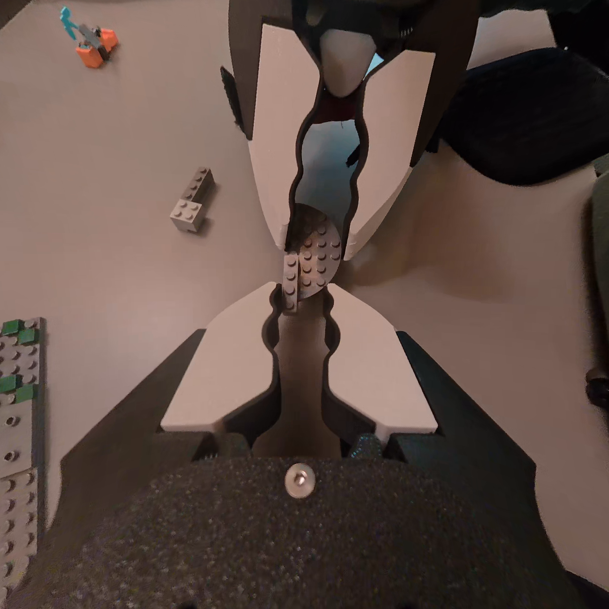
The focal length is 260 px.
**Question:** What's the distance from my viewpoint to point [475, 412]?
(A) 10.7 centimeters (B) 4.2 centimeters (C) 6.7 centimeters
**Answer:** (C)

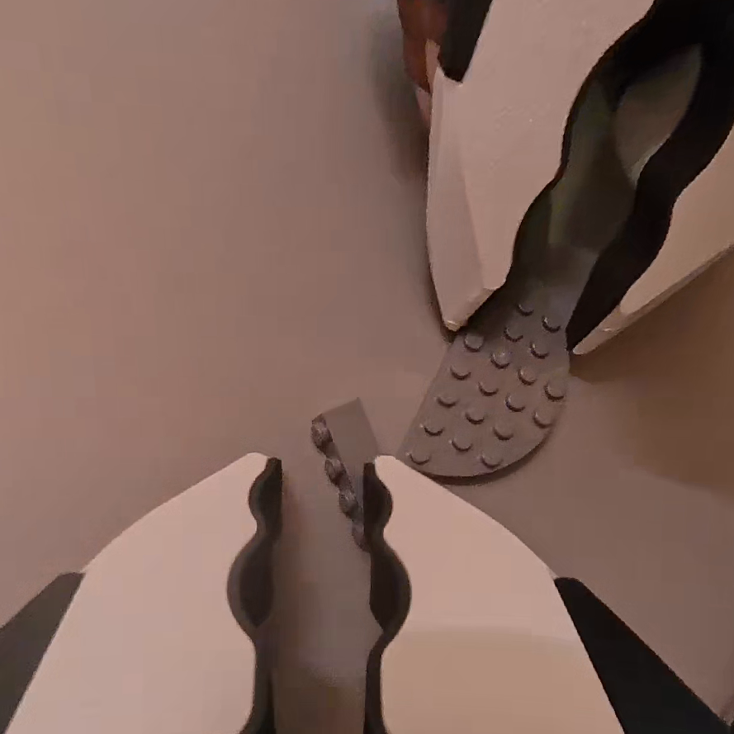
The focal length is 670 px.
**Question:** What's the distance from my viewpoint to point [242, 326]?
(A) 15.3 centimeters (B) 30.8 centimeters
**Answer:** (A)

